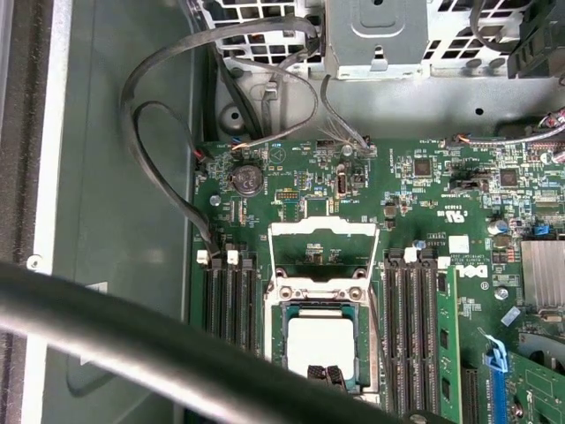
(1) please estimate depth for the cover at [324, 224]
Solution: About 19.1cm.
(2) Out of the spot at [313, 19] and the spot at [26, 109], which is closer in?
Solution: The spot at [26, 109].
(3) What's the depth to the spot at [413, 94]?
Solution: About 26.1cm.
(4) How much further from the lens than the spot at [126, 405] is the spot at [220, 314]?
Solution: About 7.4cm.
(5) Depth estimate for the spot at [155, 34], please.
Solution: About 19.7cm.
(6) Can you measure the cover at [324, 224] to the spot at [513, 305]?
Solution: About 14.4cm.
